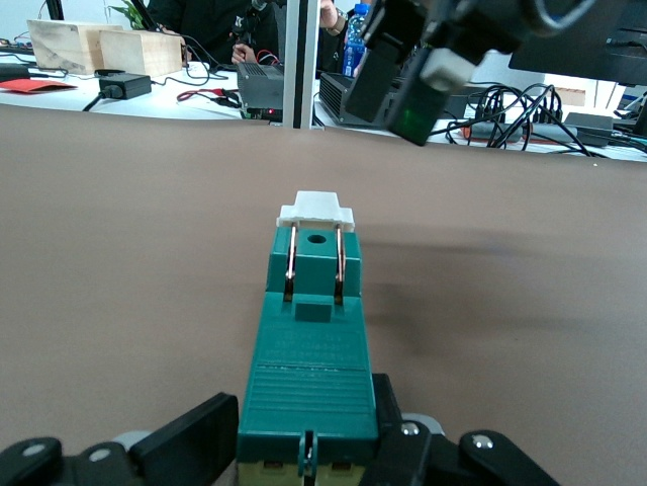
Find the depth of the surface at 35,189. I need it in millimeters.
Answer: 313 millimeters
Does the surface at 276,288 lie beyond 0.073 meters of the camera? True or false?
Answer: True
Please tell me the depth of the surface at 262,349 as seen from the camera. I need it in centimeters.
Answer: 13.9 centimeters
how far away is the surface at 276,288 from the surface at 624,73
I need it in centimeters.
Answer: 90.3 centimeters
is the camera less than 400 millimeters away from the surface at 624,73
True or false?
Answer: False
